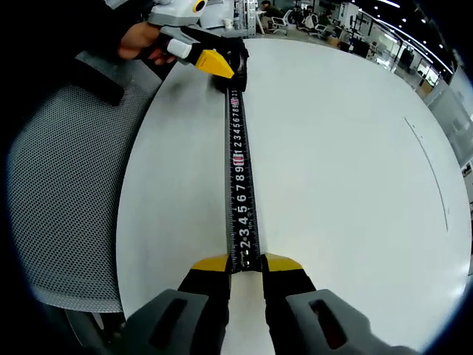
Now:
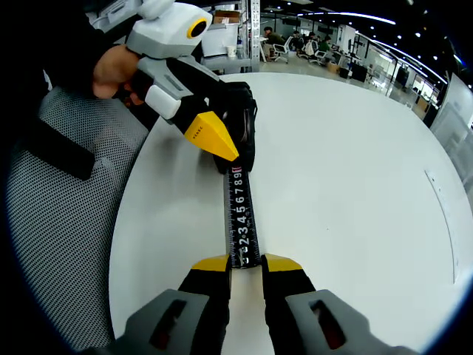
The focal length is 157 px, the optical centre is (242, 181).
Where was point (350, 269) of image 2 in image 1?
[325, 154]
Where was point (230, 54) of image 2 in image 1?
[227, 26]
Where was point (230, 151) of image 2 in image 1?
[228, 72]
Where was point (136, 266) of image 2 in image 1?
[153, 159]
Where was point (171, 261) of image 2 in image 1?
[184, 147]
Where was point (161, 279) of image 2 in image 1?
[174, 161]
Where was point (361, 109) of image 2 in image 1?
[343, 67]
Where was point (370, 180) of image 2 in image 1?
[341, 106]
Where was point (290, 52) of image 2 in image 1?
[290, 25]
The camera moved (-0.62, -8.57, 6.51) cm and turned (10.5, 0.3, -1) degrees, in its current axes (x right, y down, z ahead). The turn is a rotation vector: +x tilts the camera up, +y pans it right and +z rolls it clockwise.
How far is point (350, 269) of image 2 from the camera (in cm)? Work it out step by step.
In image 1: (325, 154)
Lens distortion: too large to triangulate
Depth ≈ 10.8 cm
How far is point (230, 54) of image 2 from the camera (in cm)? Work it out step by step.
In image 1: (227, 26)
Lens distortion: too large to triangulate
Depth ≈ 82.0 cm
